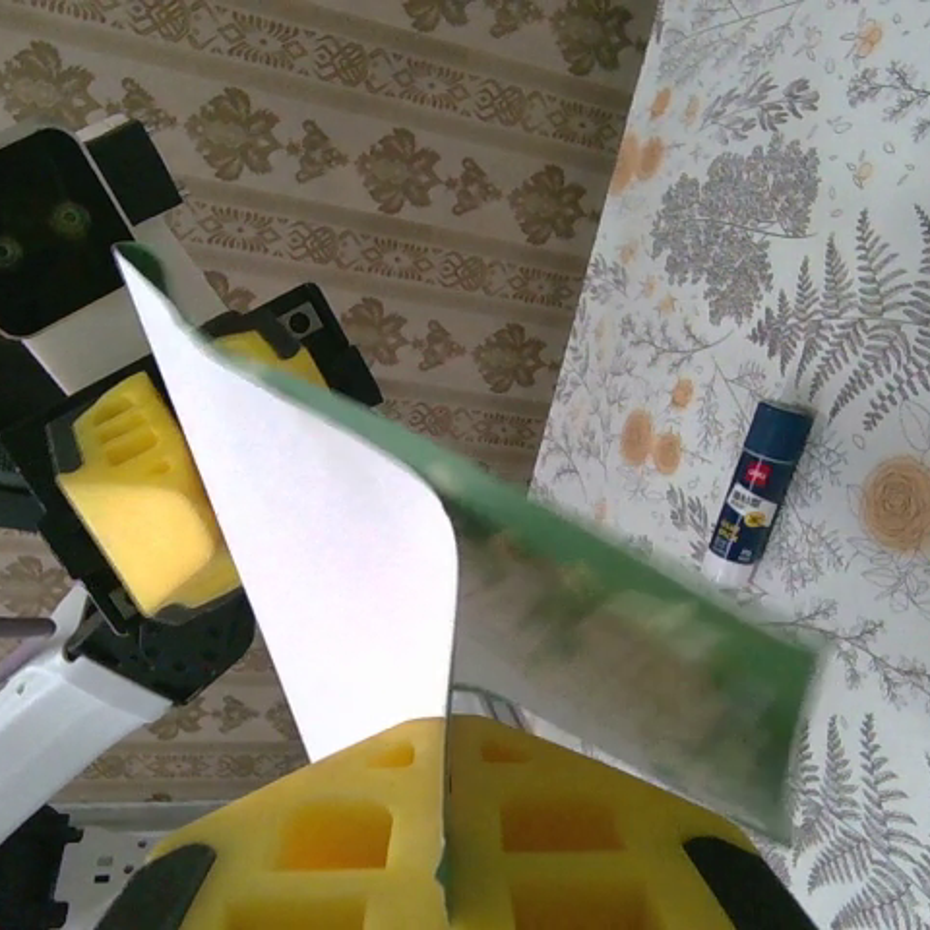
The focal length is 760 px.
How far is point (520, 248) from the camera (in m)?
0.681
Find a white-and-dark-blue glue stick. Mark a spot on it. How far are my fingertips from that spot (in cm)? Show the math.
Where the fingertips would meet: at (447, 752), depth ≈ 9.3 cm
White-and-dark-blue glue stick: at (777, 431), depth ≈ 36.8 cm
Ahead = object depth − fingertip depth = 36.8 − 9.3 = 27.5 cm
Right of the fingertips ≈ 16.5 cm
Down from the fingertips ≈ -5.2 cm
Distance = √(ahead² + right² + down²) = √(27.5² + 16.5² + (-5.2)²) = 32.5 cm
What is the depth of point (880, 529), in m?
0.329
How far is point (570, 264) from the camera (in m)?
0.697
